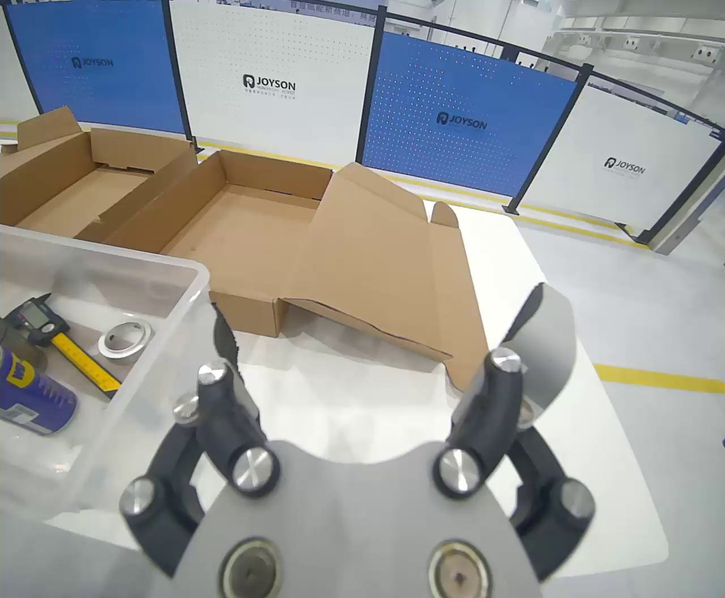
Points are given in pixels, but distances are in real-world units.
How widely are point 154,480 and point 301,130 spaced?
2608 mm

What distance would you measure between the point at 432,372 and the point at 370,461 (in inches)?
4.69

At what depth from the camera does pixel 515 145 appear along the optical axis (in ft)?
7.00

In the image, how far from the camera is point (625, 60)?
204.6cm

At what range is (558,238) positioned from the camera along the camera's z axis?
2.18 metres

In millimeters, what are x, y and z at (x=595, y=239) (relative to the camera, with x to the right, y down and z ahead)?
(2018, -415, 2274)

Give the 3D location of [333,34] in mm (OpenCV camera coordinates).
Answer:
(-196, -1728, 1767)

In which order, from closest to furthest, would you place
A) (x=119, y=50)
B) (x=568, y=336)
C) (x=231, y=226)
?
(x=568, y=336) < (x=231, y=226) < (x=119, y=50)

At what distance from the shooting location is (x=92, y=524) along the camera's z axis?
0.582 feet

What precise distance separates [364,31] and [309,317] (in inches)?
88.59

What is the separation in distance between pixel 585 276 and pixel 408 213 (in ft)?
6.56

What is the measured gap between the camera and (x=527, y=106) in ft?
6.33

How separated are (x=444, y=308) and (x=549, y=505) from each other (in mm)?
330

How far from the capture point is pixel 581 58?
7.108 ft

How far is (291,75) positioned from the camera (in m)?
1.95

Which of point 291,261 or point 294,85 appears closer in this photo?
point 291,261

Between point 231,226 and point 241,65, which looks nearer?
point 231,226

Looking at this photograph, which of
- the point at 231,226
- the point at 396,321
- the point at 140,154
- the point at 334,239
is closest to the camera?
the point at 396,321

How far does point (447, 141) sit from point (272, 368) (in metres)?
2.42

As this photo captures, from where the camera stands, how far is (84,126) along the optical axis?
2.33m

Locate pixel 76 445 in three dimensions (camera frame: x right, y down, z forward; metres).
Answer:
(-0.247, 0.137, 0.209)

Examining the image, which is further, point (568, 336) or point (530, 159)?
point (530, 159)

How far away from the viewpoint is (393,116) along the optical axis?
2.09 meters
